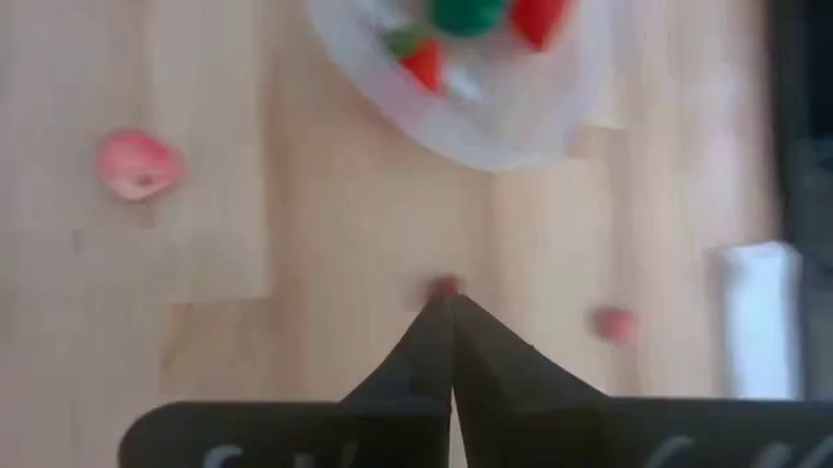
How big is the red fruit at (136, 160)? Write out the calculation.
True span ≈ 2.6 cm
Edges: (122, 131), (153, 194)
Span in the image = √((153 − 122)² + (194 − 131)²) = 70 px
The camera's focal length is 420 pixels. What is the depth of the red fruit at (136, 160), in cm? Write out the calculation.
Depth = focal length × true span / span in the image = 420 × 2.6 / 70 = 15.6 cm
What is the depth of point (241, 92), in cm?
19.6
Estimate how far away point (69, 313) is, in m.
0.161
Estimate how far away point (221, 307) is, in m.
0.187
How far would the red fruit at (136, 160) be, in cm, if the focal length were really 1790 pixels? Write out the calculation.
Depth = focal length × true span / span in the image = 1790 × 2.6 / 70 = 66.5 cm
